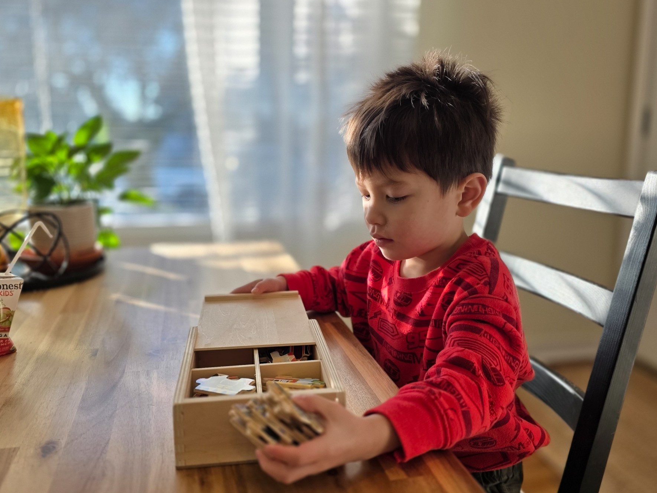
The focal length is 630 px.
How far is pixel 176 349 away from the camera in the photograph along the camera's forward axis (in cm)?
91

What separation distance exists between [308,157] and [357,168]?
4.33 ft

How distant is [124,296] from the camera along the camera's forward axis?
1.18 m

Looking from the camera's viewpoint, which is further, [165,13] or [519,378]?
[165,13]

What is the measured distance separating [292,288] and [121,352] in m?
0.31

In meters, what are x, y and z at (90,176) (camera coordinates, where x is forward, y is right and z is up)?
(1.49, -0.56, 0.16)

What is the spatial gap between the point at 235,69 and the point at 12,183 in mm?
956

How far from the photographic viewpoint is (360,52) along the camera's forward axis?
2.17 m

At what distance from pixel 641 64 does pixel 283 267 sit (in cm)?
189

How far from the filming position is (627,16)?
2.46 meters

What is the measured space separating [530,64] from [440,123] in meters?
1.74

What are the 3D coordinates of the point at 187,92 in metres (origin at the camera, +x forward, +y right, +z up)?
(2.17, -0.49, 0.53)

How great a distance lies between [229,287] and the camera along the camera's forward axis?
1.25 metres

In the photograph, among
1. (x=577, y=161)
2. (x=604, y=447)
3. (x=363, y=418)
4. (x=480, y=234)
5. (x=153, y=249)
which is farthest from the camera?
(x=577, y=161)

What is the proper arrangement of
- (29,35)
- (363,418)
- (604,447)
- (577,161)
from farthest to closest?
(577,161) → (29,35) → (604,447) → (363,418)

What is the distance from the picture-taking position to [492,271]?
0.82 metres

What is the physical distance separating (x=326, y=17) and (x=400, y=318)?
4.82 ft

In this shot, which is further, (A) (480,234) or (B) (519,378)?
(A) (480,234)

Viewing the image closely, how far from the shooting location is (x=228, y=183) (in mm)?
2172

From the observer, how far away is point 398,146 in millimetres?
837

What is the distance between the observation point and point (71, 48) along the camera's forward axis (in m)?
2.03

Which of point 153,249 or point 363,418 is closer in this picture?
point 363,418

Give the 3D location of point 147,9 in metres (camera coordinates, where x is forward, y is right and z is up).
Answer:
(2.06, -0.60, 0.78)
